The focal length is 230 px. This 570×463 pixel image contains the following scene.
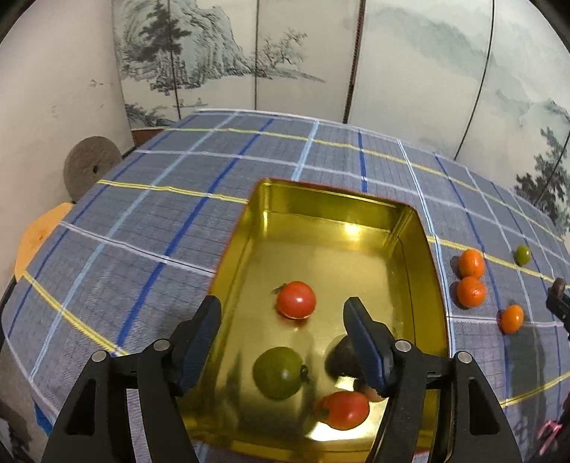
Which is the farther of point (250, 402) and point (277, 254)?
point (277, 254)

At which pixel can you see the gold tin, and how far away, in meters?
[418, 226], 0.208 meters

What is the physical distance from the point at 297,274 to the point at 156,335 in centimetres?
14.4

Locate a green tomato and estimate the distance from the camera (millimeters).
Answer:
(278, 373), 125 millimeters

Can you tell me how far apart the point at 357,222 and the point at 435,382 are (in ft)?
0.704

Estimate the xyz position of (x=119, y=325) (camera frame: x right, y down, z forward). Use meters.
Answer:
(-0.156, 0.087, 0.161)

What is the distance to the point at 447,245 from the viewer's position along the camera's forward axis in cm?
25.7

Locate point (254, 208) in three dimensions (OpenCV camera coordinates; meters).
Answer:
(-0.031, -0.024, 0.229)

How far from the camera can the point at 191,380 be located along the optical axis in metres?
0.064

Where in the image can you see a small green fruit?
(522, 254)

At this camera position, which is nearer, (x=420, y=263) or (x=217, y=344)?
(x=217, y=344)

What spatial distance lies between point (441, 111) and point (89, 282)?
1063 mm

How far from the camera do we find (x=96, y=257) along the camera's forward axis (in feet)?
0.682

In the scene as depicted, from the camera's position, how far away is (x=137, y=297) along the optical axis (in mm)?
184

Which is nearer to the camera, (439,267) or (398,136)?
(439,267)

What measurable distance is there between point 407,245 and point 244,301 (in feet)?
0.599

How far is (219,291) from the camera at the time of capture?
0.163m

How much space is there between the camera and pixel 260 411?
0.424 feet

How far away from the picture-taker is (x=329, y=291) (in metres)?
0.205

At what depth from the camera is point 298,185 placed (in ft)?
0.779
